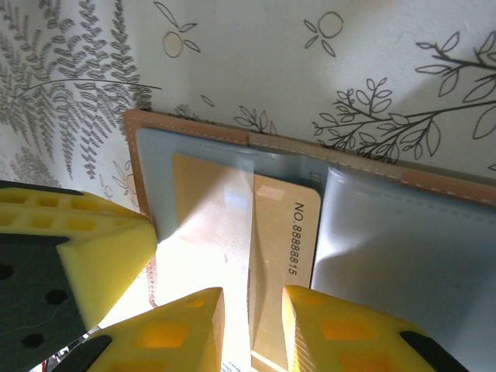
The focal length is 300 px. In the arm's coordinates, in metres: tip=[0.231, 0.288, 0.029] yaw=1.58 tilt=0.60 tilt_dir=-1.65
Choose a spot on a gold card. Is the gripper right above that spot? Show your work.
Gold card: pixel (287, 212)
Going straight down, the gripper lands at: (273, 279)
Error right in the picture: about 0.005 m
Error up in the picture: about 0.027 m
Picture right, in the arm's axes = (cos(yaw), sin(yaw)) = (cos(1.58), sin(1.58)) = (-0.009, 1.000)
Picture up, in the arm's axes = (-sin(yaw), cos(yaw)) = (-1.000, -0.009)
Move = error right * picture right + error up * picture up = 0.005 * (-0.009, 1.000) + 0.027 * (-1.000, -0.009) = (-0.027, 0.005) m
Goal = tip + move = (0.231, 0.288) + (-0.027, 0.005) = (0.204, 0.293) m
Distance to move = sqrt((-0.027)^2 + 0.005^2) = 0.027 m
Lined up (within 0.02 m)? 0.027 >= 0.02, so no
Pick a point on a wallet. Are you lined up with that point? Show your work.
Wallet: pixel (400, 242)
Going straight down, the gripper lands at: (273, 279)
Error right in the picture: about 0.035 m
Error up in the picture: about 0.027 m
Picture right, in the arm's axes = (cos(yaw), sin(yaw)) = (cos(1.58), sin(1.58)) = (-0.009, 1.000)
Picture up, in the arm's axes = (-sin(yaw), cos(yaw)) = (-1.000, -0.009)
Move = error right * picture right + error up * picture up = 0.035 * (-0.009, 1.000) + 0.027 * (-1.000, -0.009) = (-0.027, 0.035) m
Goal = tip + move = (0.231, 0.288) + (-0.027, 0.035) = (0.204, 0.323) m
Distance to move = sqrt((-0.027)^2 + 0.035^2) = 0.044 m
Lined up (within 0.02 m)? 0.044 >= 0.02, so no
